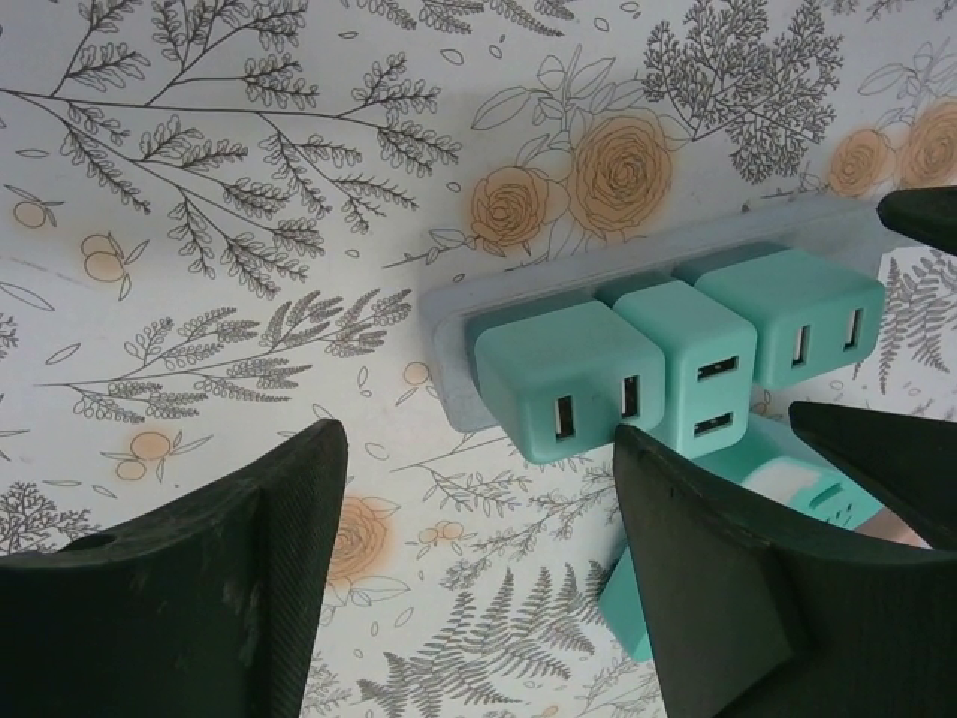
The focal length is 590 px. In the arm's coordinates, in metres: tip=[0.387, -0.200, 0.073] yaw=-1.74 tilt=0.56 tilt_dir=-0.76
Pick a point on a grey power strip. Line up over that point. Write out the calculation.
Grey power strip: at (842, 231)
Spot straight below the gripper: (437, 373)
Gap right in the picture ≈ 0.151 m
Gap up in the picture ≈ 0.034 m
Picture right, in the arm's axes = (cos(yaw), sin(yaw)) = (cos(-1.74), sin(-1.74)) = (-0.168, -0.986)
Picture up, in the arm's axes = (-sin(yaw), cos(yaw)) = (0.986, -0.168)
Move = gap right × picture right + gap up × picture up = 0.151 × (-0.168, -0.986) + 0.034 × (0.986, -0.168) = (0.008, -0.155) m
New position = tip + move = (0.387, -0.200) + (0.008, -0.155) = (0.395, -0.355) m
Length of the move = √(0.008² + (-0.155)²) = 0.155 m
Already lined up (within 0.02 m)? 0.155 ≥ 0.02, so no
